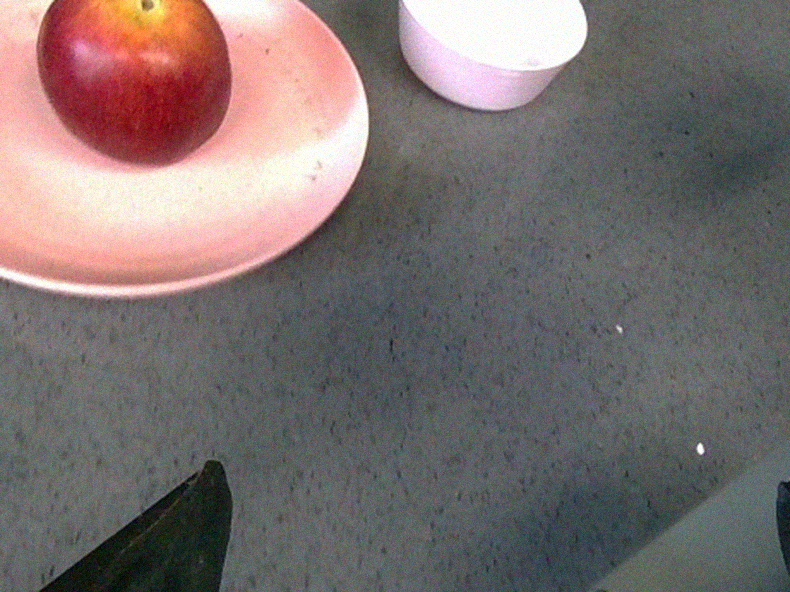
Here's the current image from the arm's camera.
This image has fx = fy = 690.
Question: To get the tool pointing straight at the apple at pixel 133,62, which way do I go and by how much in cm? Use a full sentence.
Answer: Lining up the fingers on the apple at pixel 133,62 means moving them 13.0 centimeters to the left and 3.3 centimeters up.

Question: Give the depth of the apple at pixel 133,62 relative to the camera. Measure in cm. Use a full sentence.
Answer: Relative to the camera, the apple at pixel 133,62 sits at a depth of 27.2 centimeters.

